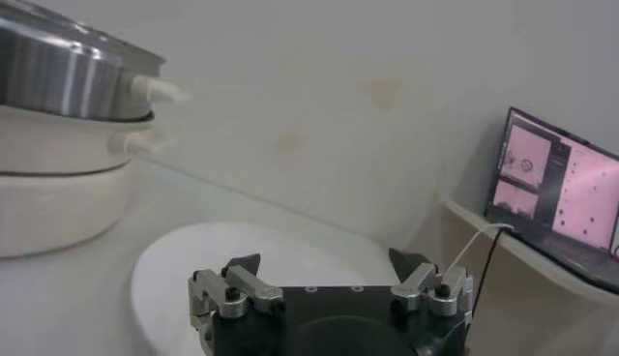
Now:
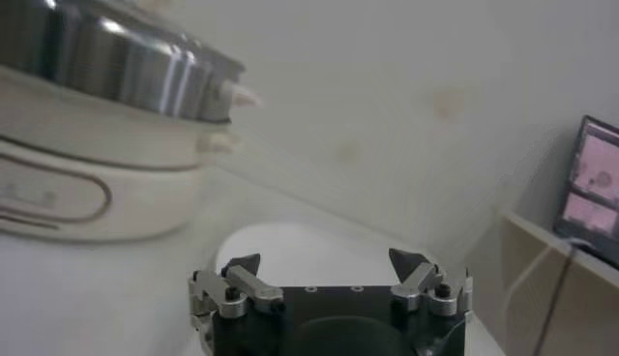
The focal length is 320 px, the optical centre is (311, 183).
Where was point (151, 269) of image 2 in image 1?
[65, 282]
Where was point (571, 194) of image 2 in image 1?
[499, 181]
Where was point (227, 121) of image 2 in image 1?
[148, 117]
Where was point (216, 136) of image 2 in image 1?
[131, 136]
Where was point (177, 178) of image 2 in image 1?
[93, 182]
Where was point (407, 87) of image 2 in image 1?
[348, 80]
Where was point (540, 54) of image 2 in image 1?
[471, 49]
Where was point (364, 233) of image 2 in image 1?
[310, 226]
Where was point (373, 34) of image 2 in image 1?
[313, 26]
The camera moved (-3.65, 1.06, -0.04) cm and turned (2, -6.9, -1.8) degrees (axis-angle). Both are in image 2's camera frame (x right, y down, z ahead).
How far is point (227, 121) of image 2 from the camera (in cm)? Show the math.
Match in image 1: (148, 117)
Lens distortion: small
Without the rotation = (148, 117) rotated by (-2, 6.9, 1.8) degrees = (197, 127)
Parallax in x = 197 - 227 = -30 px
Pixels from centre = 197 - 311 = -114 px
Depth = (focal length * move right - pixels from centre * move ahead) / parallax = (320 * (-3.65) - (-114) * (-0.04)) / (-30) = (-1168 - 4.56) / (-30) = -1172.56 / (-30) = 39.1 cm
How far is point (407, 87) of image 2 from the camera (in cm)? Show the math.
Match in image 1: (348, 80)
Lens distortion: small
Without the rotation = (348, 80) rotated by (-2, 6.9, 1.8) degrees = (390, 92)
Parallax in x = 390 - 407 = -17 px
Pixels from centre = 390 - 311 = 79 px
Depth = (focal length * move right - pixels from centre * move ahead) / parallax = (320 * (-3.65) - 79 * (-0.04)) / (-17) = (-1168 - (-3.16)) / (-17) = -1164.84 / (-17) = 68.5 cm
